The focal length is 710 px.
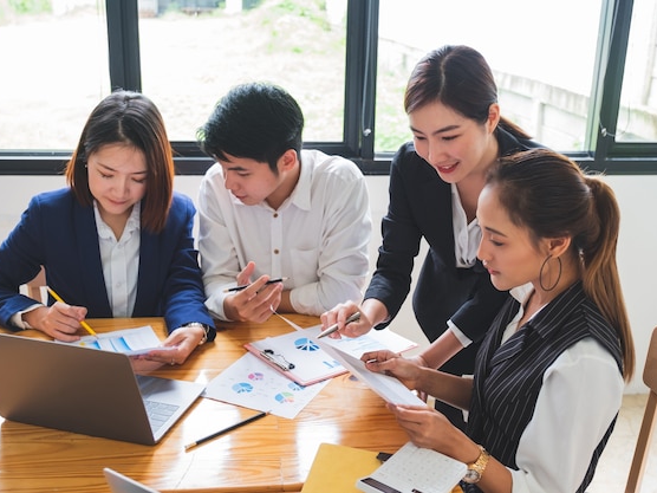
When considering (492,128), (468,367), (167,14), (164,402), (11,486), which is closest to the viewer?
(11,486)

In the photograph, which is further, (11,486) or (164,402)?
(164,402)

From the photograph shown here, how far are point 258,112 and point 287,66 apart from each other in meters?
1.11

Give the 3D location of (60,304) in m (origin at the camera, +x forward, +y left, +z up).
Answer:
(1.65, 0.62, -0.13)

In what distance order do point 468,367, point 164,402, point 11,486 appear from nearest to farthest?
point 11,486, point 164,402, point 468,367

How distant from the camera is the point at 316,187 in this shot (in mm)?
1956

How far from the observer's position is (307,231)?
1.97 m

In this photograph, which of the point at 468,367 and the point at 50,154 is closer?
the point at 468,367

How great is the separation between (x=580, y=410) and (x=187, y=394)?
724 millimetres

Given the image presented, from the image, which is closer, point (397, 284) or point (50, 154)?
point (397, 284)

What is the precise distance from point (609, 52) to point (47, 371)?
2.44 meters

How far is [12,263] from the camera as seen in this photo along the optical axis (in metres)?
1.81

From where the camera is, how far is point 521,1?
279cm

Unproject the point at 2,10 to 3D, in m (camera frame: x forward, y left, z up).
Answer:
(2.57, 1.17, 0.85)

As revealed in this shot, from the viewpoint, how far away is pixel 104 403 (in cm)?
120

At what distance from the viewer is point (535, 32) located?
2.83m

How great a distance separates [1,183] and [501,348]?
2.02m

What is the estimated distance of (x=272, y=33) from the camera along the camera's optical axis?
270 cm

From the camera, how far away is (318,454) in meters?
1.20

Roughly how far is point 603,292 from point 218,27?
1880 mm

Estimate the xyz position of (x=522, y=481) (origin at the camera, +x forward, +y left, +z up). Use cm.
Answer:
(119, -32, -39)

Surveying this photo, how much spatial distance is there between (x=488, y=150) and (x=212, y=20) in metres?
1.39

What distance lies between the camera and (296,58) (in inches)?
108
